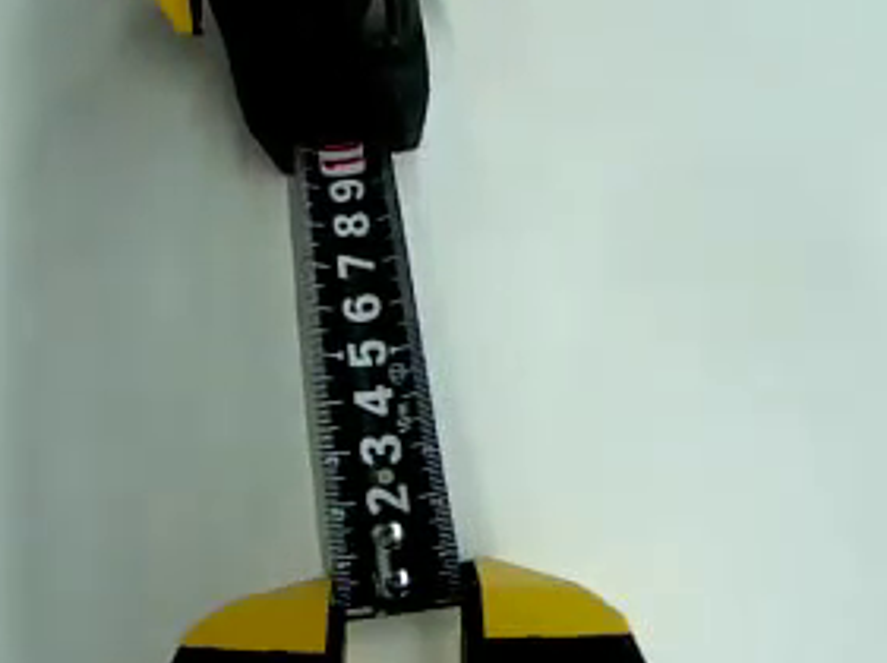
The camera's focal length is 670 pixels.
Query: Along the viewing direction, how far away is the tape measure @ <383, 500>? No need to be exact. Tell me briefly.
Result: The tape measure @ <383, 500> is at a depth of 12 cm.
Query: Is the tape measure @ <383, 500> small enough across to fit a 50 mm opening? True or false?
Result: true
